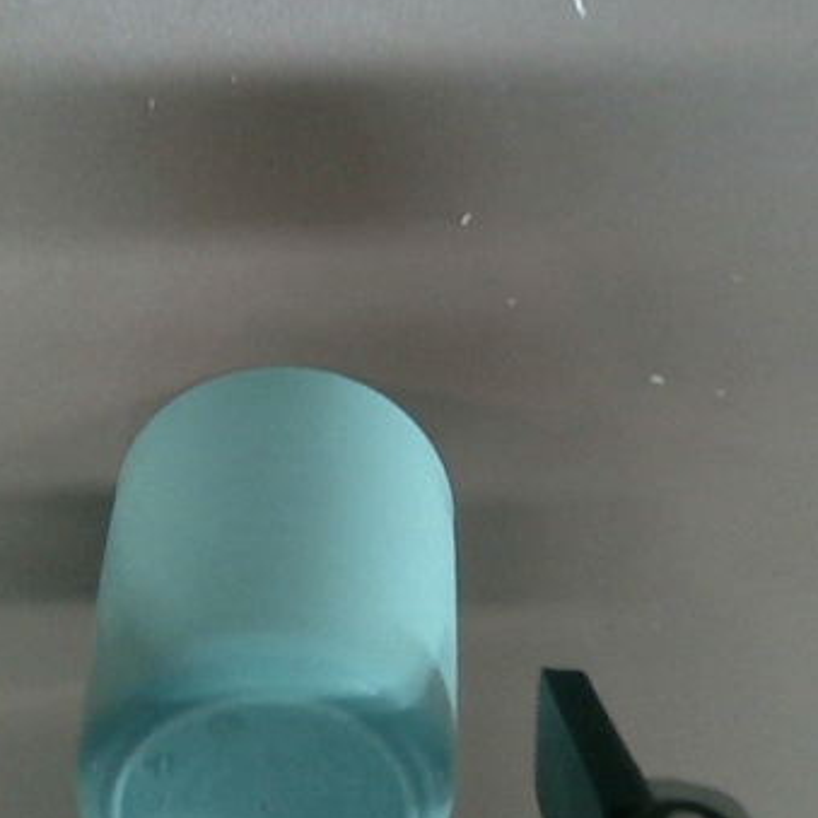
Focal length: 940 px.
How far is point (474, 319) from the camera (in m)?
0.20
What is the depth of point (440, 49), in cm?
17.6
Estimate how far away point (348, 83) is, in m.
0.18
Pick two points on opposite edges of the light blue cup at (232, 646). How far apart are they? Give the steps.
Actual size ≈ 5.8 cm
Endpoints: (97, 646), (454, 646)
Apparent size = 454 - 97 = 357 px
